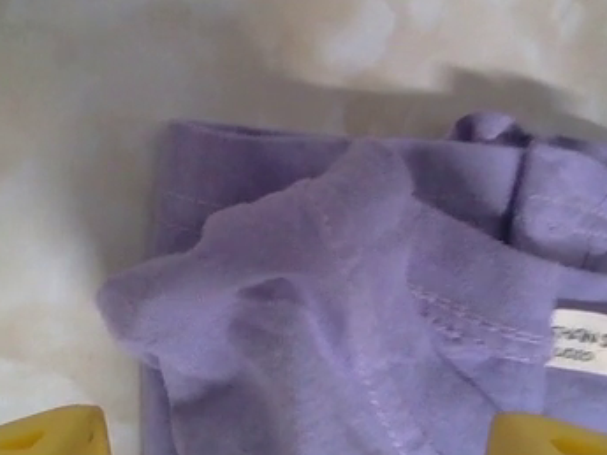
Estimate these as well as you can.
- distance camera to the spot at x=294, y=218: 0.128 m
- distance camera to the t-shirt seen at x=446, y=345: 0.154 m
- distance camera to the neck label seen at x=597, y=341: 0.180 m
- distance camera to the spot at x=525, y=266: 0.163 m
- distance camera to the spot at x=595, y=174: 0.185 m
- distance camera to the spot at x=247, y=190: 0.147 m
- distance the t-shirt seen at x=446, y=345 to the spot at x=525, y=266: 0.028 m
